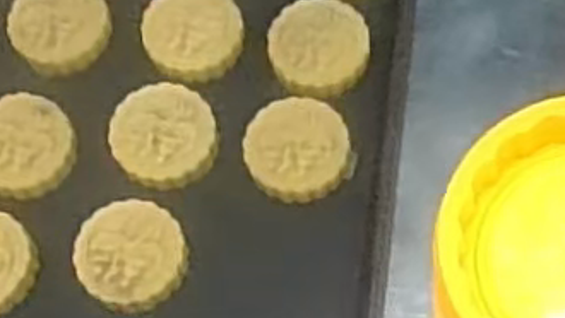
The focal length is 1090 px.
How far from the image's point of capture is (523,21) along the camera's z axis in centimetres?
77.6

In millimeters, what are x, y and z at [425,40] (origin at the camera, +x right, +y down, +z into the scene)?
(103, -85, 776)

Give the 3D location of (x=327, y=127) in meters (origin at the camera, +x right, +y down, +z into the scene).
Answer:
(0.030, -0.021, 0.712)

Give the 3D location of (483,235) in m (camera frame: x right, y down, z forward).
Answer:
(0.056, 0.021, 0.299)

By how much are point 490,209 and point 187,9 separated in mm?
493

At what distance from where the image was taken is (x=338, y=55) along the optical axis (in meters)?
0.745

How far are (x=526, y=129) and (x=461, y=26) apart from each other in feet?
1.643

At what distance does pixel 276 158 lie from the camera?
28.01 inches

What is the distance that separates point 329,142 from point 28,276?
0.688 feet

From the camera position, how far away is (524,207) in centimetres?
30.1

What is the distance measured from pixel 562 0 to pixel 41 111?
1.233 ft

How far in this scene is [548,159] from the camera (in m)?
0.303

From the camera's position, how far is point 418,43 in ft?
2.535

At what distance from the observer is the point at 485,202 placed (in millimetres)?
302

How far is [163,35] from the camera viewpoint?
0.759m

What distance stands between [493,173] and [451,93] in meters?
0.465

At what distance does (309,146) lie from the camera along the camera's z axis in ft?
2.335

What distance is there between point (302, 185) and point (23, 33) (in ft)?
0.762
